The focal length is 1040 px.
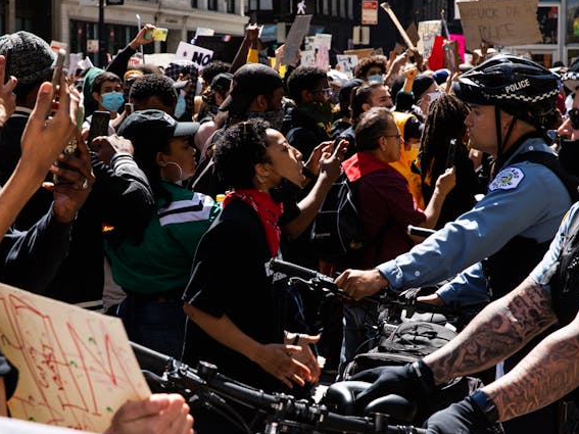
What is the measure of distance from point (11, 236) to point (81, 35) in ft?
150

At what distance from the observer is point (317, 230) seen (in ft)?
23.0

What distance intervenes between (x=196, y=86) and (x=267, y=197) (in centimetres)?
899

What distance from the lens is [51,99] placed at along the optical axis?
8.89ft

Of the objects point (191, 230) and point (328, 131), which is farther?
point (328, 131)

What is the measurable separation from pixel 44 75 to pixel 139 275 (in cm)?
108

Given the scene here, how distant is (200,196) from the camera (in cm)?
490

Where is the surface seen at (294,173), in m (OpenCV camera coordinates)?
(0.02, -0.20, 4.67)

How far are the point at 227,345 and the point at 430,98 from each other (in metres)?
7.15

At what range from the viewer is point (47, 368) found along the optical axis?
5.98ft

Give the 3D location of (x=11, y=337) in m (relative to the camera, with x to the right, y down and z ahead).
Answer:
(-0.50, 0.22, 1.86)

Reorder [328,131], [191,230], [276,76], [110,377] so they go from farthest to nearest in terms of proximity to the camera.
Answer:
[328,131]
[276,76]
[191,230]
[110,377]

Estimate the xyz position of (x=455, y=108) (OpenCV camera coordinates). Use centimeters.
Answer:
(115, -75, 720)

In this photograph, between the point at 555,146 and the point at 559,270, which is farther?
the point at 555,146

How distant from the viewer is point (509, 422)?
12.0 feet

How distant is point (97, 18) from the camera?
158 feet

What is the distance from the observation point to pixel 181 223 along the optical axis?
4.70m

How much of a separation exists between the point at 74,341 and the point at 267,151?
2855mm

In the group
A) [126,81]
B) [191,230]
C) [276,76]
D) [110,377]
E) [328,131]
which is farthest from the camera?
[126,81]

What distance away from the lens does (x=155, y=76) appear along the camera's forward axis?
7.12 meters

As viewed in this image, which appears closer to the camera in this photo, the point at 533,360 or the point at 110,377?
the point at 110,377

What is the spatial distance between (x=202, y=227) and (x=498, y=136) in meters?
1.40

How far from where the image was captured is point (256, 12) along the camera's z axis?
242 feet
